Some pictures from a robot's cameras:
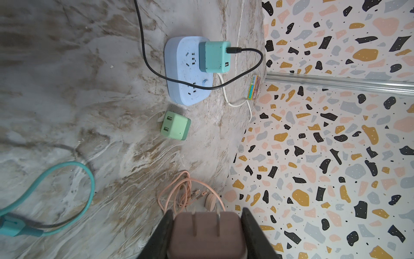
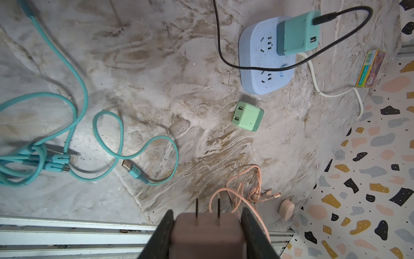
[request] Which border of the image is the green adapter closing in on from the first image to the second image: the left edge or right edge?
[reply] Right edge
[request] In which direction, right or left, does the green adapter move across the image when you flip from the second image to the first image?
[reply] Left
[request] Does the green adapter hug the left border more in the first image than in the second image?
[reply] Yes
